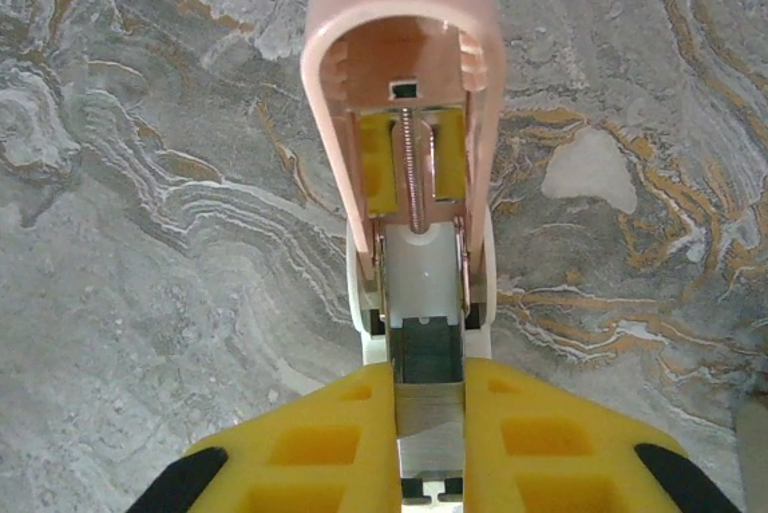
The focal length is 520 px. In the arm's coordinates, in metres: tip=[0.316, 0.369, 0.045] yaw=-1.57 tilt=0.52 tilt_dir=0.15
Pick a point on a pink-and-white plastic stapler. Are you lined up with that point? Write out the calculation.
Pink-and-white plastic stapler: pixel (403, 31)
Going straight down, the gripper lands at: (430, 389)
Offset right in the image ≈ 0.000 m
Offset up in the image ≈ 0.053 m
Image right, in the arm's axes = (cos(yaw), sin(yaw)) = (cos(-1.57), sin(-1.57)) = (0.001, -1.000)
Image up, in the arm's axes = (-sin(yaw), cos(yaw)) = (1.000, 0.001)
Move = offset right × image right + offset up × image up = 0.000 × (0.001, -1.000) + 0.053 × (1.000, 0.001) = (0.053, 0.000) m
Target = tip + move = (0.316, 0.369) + (0.053, 0.000) = (0.369, 0.369) m
Length of the move = √(0.053² + 0.000²) = 0.053 m
Lined up (within 0.02 m)? 0.053 ≥ 0.02, so no
